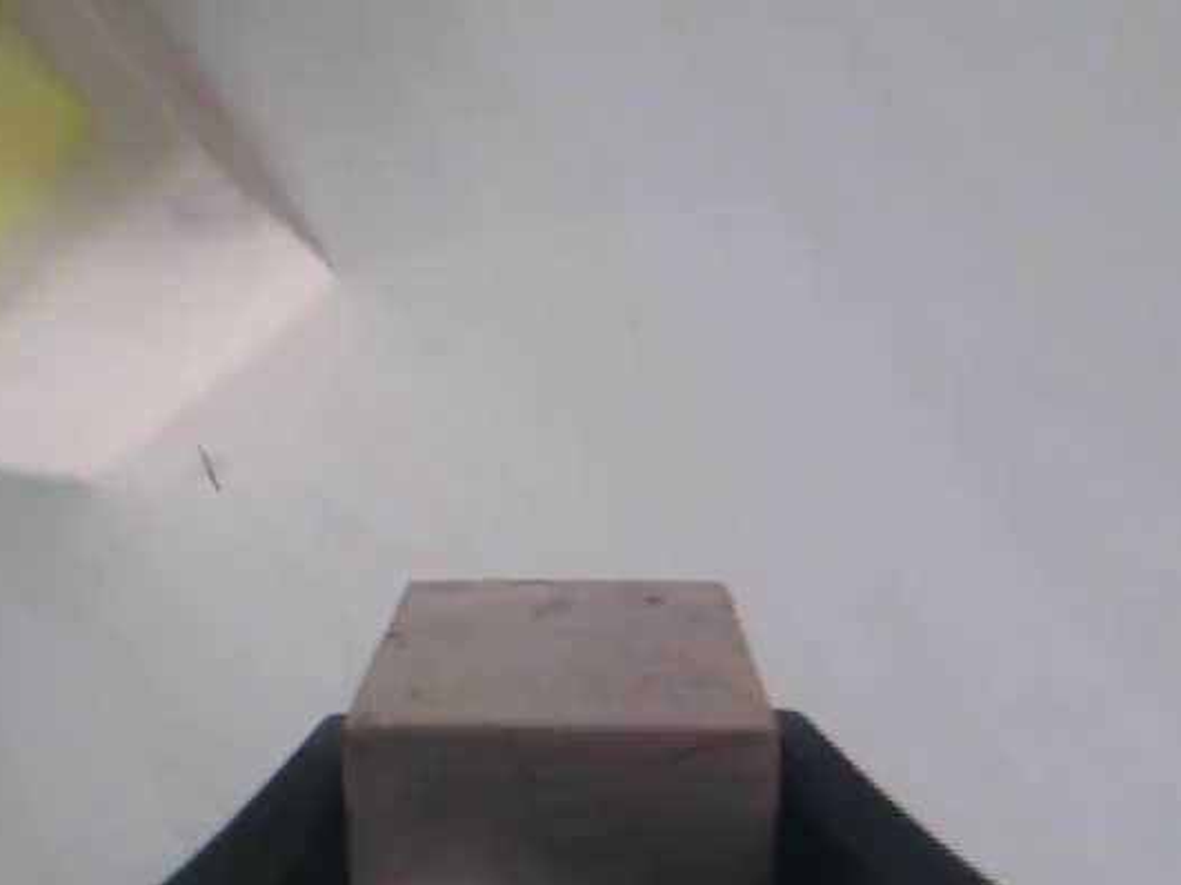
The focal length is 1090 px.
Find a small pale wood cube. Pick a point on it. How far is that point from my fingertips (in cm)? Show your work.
Where the fingertips would meet: pixel (564, 799), depth ~ 12.0 cm
Small pale wood cube: pixel (561, 743), depth ~ 9.3 cm
Ahead = object depth - fingertip depth = 9.3 - 12.0 = -2.7 cm
Right of the fingertips ~ -0.1 cm
Down from the fingertips ~ -1.2 cm
Total distance = sqrt(ahead**2 + right**2 + down**2) = sqrt((-2.7)**2 + (-0.1)**2 + (-1.2)**2) = 3.0 cm
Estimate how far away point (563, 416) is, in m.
0.27
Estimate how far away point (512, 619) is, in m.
0.12
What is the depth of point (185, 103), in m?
0.23
